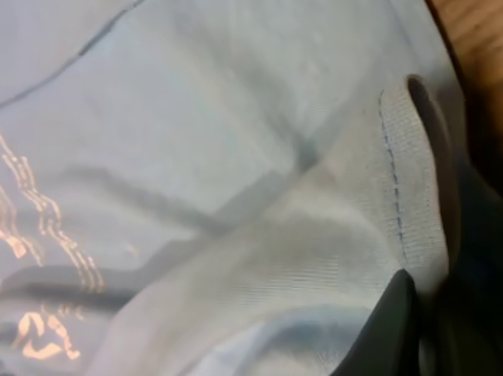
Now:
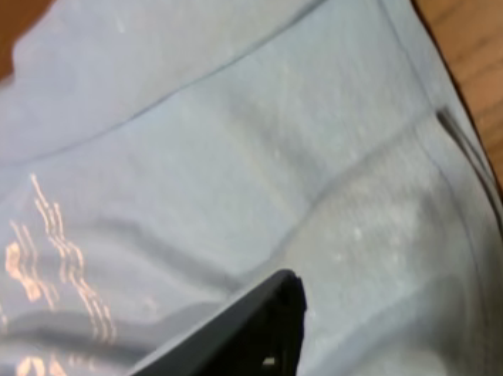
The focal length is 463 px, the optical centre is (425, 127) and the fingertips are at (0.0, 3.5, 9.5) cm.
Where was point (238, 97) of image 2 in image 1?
[184, 16]
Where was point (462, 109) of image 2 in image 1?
[423, 3]
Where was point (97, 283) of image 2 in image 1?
[75, 233]
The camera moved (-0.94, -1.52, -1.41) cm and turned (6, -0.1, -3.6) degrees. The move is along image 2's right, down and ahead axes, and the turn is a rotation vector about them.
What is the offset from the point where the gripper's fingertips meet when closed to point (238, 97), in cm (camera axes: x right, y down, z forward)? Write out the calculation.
Match in image 1: (184, 16)
Lens distortion: small
Without the rotation = (184, 16) rotated by (-6, 0.1, 3.6) degrees = (196, 52)
Disparity in y = 52 - 97 = -45 px
Pixels from centre = 52 - 127 = -75 px
Depth = (focal length * move down - pixels from centre * move ahead) / disparity = (463 * (-1.52) - (-75) * (-1.41)) / (-45) = (-703.76 - 105.75) / (-45) = -809.51 / (-45) = 18.0 cm
Right of the camera = (x - centre x) * depth / focal length = (238 - 425) * 18.0 / 463 = -7.3 cm
Down from the camera = (y - centre y) * depth / focal length = (97 - 127) * 18.0 / 463 = -1.2 cm
From the fingertips = (right, down, depth) - fingertips = (-7.3, -1.2, 18.0) - (0.0, 3.5, 9.5) = (-7.3, -4.7, 8.5) cm
Would the fingertips close on that exact spot? no
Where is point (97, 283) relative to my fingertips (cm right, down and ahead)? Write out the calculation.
Match in image 1: (75, 233)
Lens distortion: small
Without the rotation = (75, 233) rotated by (-6, 0.1, 3.6) degrees = (59, 262)
Disparity in x = 59 - 97 = -38 px
Pixels from centre = 59 - 425 = -366 px
Depth = (focal length * move right - pixels from centre * move ahead) / disparity = (463 * (-0.94) - (-366) * (-1.41)) / (-38) = (-435.22 - 516.06) / (-38) = -951.28 / (-38) = 25.0 cm
Right of the camera ~ -18.0 cm
Down from the camera ~ 8.6 cm
From the fingertips = (right, down, depth) - fingertips = (-18.0, 8.6, 25.0) - (0.0, 3.5, 9.5) = (-18.0, 5.1, 15.5) cm
Would the fingertips close on that exact spot? no
